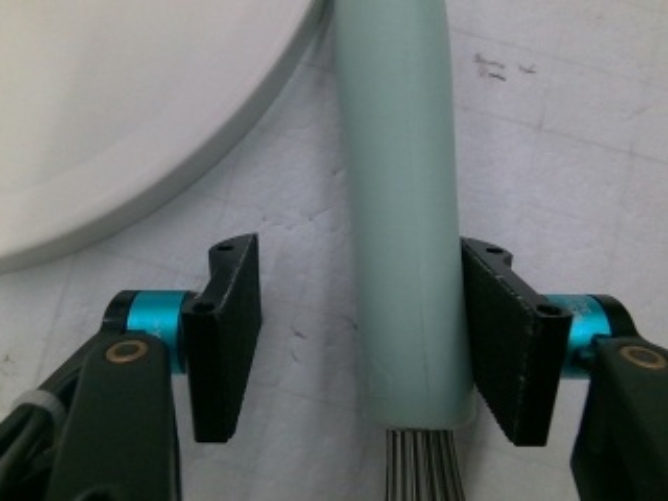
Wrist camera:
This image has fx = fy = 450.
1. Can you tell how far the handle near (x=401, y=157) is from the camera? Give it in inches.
3.6 inches.
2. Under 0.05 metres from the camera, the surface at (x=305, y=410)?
Nope.
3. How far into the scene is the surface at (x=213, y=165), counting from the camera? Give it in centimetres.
11.1 centimetres.
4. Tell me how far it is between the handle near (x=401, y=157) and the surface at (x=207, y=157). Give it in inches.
1.8 inches.
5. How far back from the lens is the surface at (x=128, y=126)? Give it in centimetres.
10.0 centimetres.
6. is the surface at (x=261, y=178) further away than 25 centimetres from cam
Nope.
